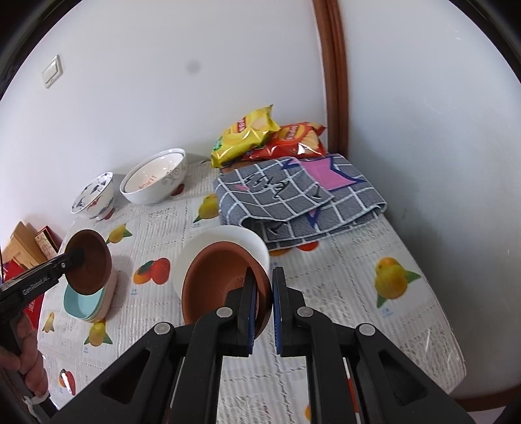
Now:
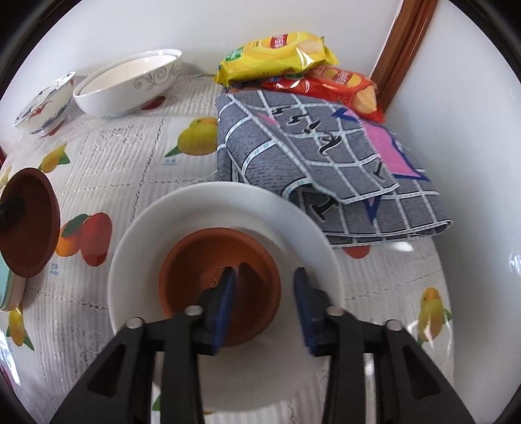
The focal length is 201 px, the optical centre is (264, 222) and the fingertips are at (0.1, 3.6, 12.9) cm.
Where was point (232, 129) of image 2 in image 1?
[221, 201]
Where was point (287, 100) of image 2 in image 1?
[252, 170]
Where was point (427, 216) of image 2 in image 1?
[357, 208]
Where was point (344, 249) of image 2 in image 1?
[297, 247]
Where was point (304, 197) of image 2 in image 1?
[265, 224]
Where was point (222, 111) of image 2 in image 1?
[216, 191]
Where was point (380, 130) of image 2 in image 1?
[323, 161]
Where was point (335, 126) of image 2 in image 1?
[284, 175]
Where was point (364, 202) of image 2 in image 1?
[305, 215]
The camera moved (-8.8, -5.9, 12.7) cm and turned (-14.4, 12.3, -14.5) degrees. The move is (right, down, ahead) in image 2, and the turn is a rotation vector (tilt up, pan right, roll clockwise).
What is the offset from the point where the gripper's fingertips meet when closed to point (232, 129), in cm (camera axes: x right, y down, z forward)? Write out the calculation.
Match in image 1: (221, 201)
Lens distortion: small
Corrected for the turn = (221, 201) rotated by (14.4, -12.3, 14.5) degrees = (183, 126)
Shift in x = 183 - 232 = -49 px
Pixels from centre = 183 - 264 = -81 px
Depth = (focal length * move right - pixels from centre * move ahead) / shift = (201 * (-8.8) - (-81) * 12.7) / (-49) = (-1768.8 - (-1028.7)) / (-49) = -740.1 / (-49) = 15.1 cm
Right of the camera ≈ -2.7 cm
Down from the camera ≈ -7.6 cm
From the fingertips = (right, down, depth) - fingertips = (-2.7, -7.6, 15.1) - (0.1, 3.6, 12.9) = (-2.8, -11.2, 2.2) cm
Between the fingers? no
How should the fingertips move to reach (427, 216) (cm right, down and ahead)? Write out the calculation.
Match in image 1: (357, 208)
Lens distortion: too large to triangulate
Depth ≈ 16.5 cm
Right of the camera ≈ 17.6 cm
Down from the camera ≈ -0.7 cm
From the fingertips = (right, down, depth) - fingertips = (17.6, -0.7, 16.5) - (0.1, 3.6, 12.9) = (17.5, -4.3, 3.6) cm
Between the fingers? no
